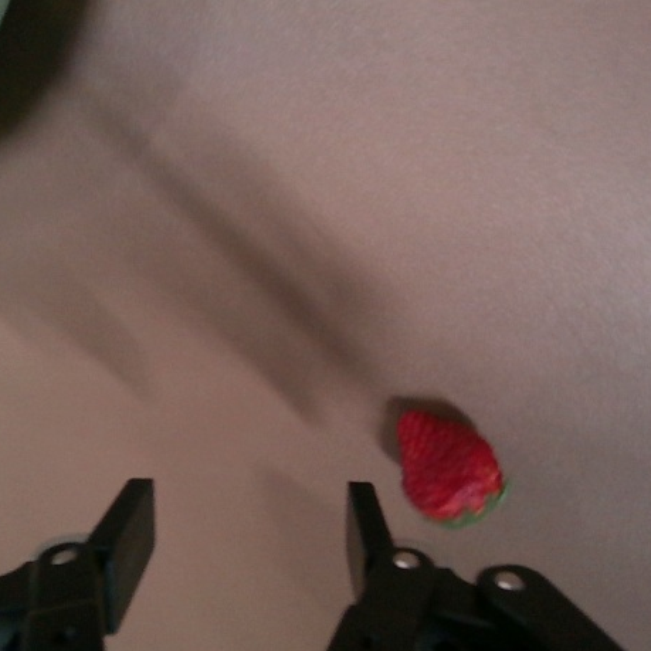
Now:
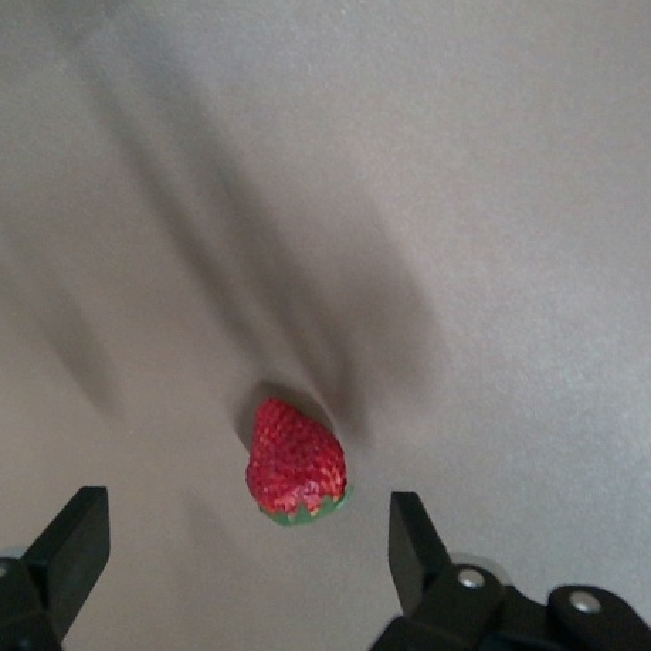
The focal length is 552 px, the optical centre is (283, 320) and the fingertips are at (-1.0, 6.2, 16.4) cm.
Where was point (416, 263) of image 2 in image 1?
[517, 250]
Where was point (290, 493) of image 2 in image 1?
[452, 498]
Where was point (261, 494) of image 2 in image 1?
[424, 504]
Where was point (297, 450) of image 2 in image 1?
[447, 457]
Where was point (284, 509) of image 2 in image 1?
[450, 515]
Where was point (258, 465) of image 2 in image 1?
[416, 479]
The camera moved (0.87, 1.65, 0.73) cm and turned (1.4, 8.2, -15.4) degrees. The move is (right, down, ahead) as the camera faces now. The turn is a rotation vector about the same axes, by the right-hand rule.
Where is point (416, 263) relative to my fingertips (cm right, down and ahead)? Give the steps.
Match in image 1: (517, 250)
Lens distortion: small
Corrected for the turn = (517, 250) rotated by (-1.4, -8.2, 15.4) degrees = (437, 318)
Disparity in y = 318 - 263 = 55 px
Pixels from centre = 318 - 320 = -2 px
Depth = (focal length * move down - pixels from centre * move ahead) / disparity = (552 * 1.65 - (-2) * 0.73) / 55 = (910.8 - (-1.46)) / 55 = 912.26 / 55 = 16.6 cm
Right of the camera = (x - centre x) * depth / focal length = (416 - 283) * 16.6 / 552 = 4.0 cm
Down from the camera = (y - centre y) * depth / focal length = (263 - 320) * 16.6 / 552 = -1.7 cm
Offset = (right, down, depth) - fingertips = (4.0, -1.7, 16.6) - (-1.0, 6.2, 16.4) = (5.0, -7.9, 0.2) cm
Between the fingers? no
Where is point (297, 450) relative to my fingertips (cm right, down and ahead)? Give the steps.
Match in image 1: (447, 457)
Lens distortion: small
Corrected for the turn = (447, 457) rotated by (-1.4, -8.2, 15.4) degrees = (323, 495)
Disparity in y = 495 - 450 = 45 px
Pixels from centre = 495 - 320 = 175 px
Depth = (focal length * move down - pixels from centre * move ahead) / disparity = (552 * 1.65 - 175 * 0.73) / 45 = (910.8 - 127.75) / 45 = 783.05 / 45 = 17.4 cm
Right of the camera = (x - centre x) * depth / focal length = (297 - 283) * 17.4 / 552 = 0.4 cm
Down from the camera = (y - centre y) * depth / focal length = (450 - 320) * 17.4 / 552 = 4.1 cm
Offset = (right, down, depth) - fingertips = (0.4, 4.1, 17.4) - (-1.0, 6.2, 16.4) = (1.4, -2.1, 1.0) cm
Between the fingers? no
